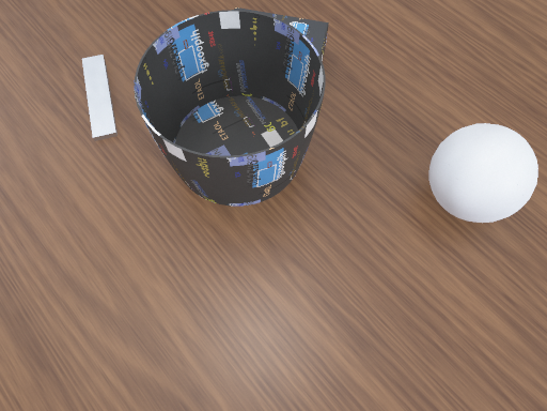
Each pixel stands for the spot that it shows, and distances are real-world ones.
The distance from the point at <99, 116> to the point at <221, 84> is 0.101 metres.
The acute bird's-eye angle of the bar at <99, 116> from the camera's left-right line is 74 degrees.
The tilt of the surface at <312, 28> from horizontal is 0 degrees.
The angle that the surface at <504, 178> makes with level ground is 36 degrees.
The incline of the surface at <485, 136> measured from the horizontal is 22 degrees.
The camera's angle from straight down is 26 degrees.
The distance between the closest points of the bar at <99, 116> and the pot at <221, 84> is 0.046 metres.
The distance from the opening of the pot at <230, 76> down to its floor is 0.077 metres.
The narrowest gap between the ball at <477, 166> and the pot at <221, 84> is 0.083 metres.
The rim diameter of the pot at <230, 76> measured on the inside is 0.116 metres.
